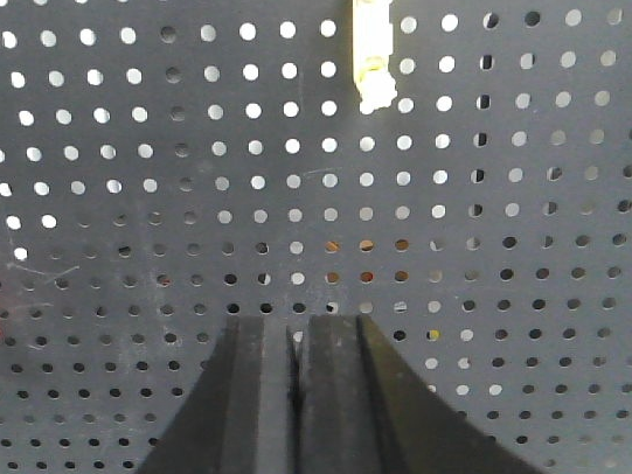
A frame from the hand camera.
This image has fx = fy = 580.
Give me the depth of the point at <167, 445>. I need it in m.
0.076
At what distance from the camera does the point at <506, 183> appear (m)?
0.256
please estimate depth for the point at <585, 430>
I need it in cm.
31.4
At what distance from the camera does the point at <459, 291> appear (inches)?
11.0
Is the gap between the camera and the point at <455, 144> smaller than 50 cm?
Yes.
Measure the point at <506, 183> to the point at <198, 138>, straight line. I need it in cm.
13.6
